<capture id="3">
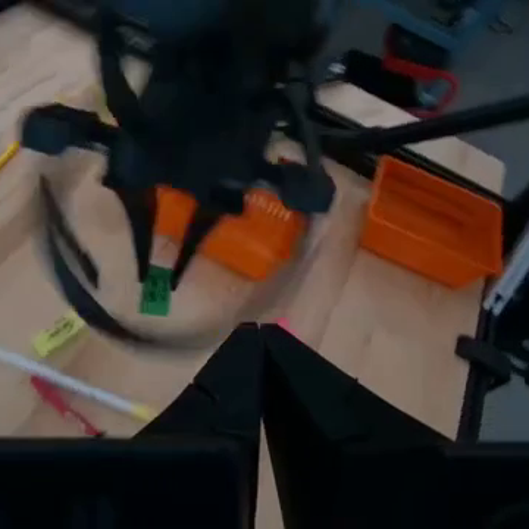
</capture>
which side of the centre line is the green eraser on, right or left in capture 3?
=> Left.
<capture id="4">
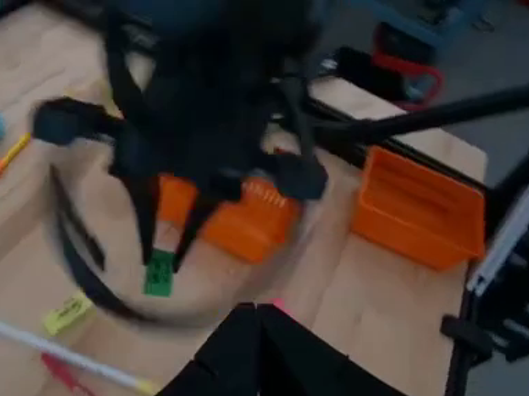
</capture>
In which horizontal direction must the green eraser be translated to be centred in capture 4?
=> Right.
